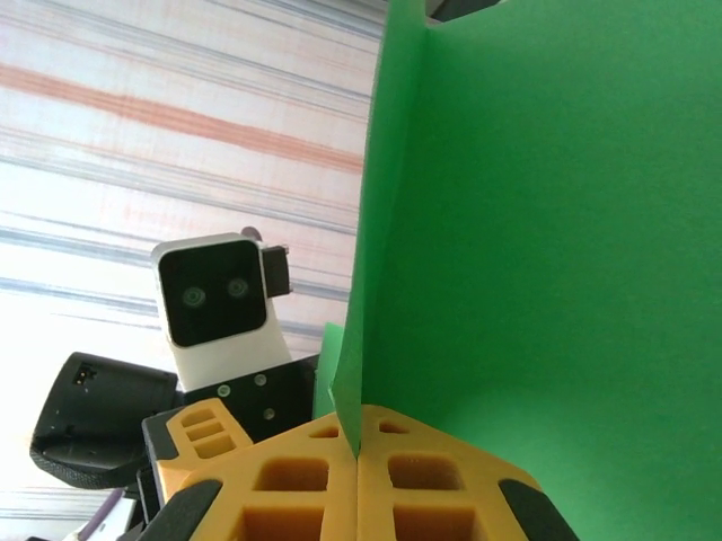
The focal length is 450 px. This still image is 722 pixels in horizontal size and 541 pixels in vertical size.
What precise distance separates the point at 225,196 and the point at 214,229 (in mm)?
54

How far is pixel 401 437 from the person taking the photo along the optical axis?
0.076 metres

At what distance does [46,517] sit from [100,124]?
60.5 centimetres

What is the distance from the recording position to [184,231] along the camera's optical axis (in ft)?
2.278

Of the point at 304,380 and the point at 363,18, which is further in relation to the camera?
the point at 363,18

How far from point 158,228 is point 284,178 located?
211mm

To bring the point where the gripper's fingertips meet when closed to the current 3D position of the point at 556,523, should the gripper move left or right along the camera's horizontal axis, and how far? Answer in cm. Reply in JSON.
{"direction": "right", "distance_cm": 2.4}

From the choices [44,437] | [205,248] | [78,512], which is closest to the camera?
[205,248]

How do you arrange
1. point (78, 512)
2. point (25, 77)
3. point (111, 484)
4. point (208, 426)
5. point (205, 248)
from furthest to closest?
point (78, 512)
point (25, 77)
point (111, 484)
point (205, 248)
point (208, 426)

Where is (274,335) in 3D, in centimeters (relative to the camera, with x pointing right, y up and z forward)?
(-3.9, -3.1, 20.5)

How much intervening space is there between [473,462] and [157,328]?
2.346ft

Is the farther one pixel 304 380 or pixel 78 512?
pixel 78 512

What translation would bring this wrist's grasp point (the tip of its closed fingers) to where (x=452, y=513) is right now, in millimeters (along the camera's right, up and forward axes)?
(12, 1, -35)

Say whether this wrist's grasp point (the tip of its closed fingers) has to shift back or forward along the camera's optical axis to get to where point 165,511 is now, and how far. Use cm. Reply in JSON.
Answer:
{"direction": "back", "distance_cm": 3.7}

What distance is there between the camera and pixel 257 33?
2.275ft

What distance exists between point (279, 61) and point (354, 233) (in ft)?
0.989

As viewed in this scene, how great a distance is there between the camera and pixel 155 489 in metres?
0.163

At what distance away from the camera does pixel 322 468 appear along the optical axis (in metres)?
0.071

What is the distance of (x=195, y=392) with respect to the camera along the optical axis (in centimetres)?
18.1

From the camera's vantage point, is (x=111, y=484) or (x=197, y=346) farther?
(x=111, y=484)

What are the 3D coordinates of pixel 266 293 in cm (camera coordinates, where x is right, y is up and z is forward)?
(-4.1, -1.2, 20.0)

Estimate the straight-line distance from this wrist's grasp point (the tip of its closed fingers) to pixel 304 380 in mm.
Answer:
107

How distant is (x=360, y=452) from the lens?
0.072m

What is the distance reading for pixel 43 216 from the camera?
644 millimetres

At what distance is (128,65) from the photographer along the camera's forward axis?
65.6 cm

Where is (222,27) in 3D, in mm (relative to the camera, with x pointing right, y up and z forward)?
(-209, 371, 681)

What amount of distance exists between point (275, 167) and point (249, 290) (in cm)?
55.7
